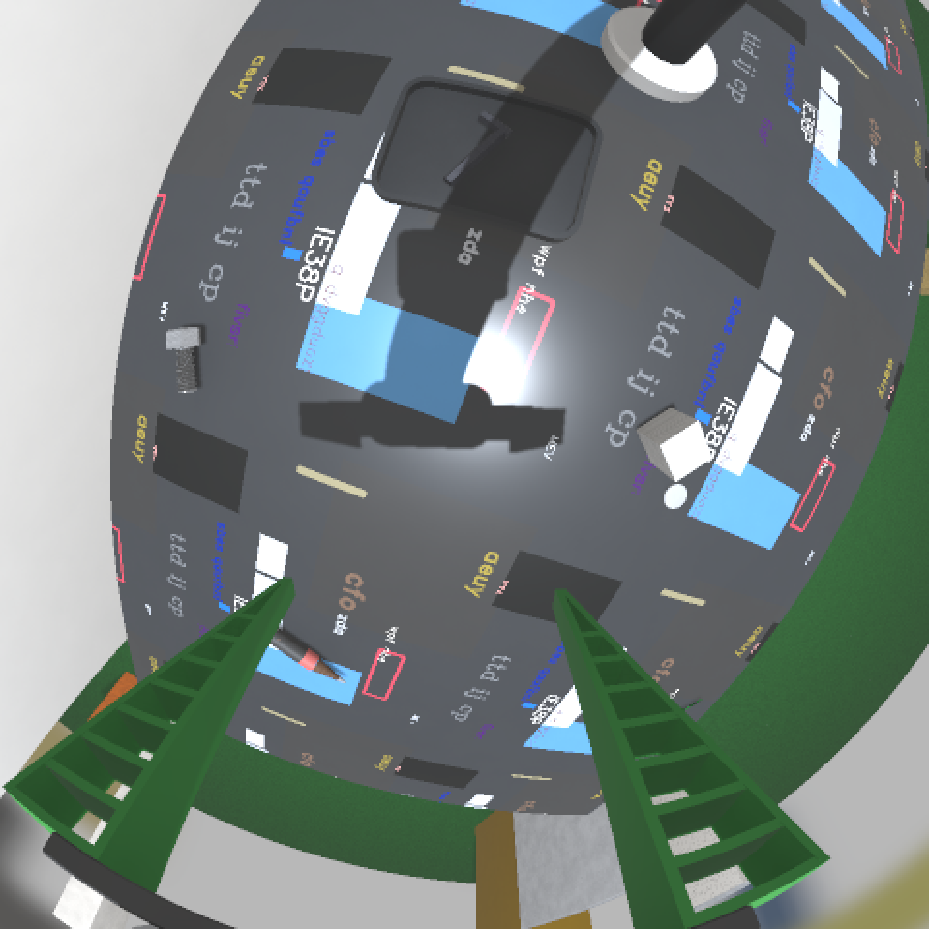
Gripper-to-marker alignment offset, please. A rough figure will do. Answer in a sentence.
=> Translate 5 inches left and 7 inches down.
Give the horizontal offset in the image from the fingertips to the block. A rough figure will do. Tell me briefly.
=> 6 inches right, roughly.
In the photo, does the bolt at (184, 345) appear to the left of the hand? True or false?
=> true
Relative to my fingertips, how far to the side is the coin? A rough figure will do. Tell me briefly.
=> Looks like 7 inches right.
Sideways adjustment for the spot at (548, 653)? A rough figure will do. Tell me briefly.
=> From here, 4 inches right.
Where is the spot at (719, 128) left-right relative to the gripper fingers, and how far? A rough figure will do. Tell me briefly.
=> Roughly 8 inches right.
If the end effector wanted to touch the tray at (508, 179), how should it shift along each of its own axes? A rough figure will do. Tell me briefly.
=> Should be 2 inches right, 8 inches up and 6 inches forward.
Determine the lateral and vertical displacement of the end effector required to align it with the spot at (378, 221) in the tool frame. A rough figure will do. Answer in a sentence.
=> Go 2 inches left and 7 inches up.
